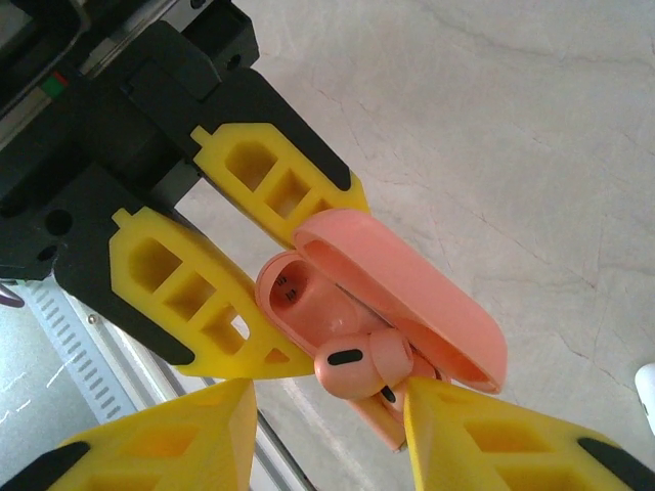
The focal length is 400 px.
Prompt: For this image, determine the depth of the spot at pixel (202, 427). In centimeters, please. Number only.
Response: 6.9

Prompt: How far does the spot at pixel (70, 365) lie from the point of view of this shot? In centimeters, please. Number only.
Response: 39.5

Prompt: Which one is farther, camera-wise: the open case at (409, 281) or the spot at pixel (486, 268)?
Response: spot at pixel (486, 268)

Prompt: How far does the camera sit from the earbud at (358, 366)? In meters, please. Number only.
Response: 0.090

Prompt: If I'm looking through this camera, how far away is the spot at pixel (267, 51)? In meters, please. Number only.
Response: 0.393

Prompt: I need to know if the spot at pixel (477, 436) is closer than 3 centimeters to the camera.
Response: No.

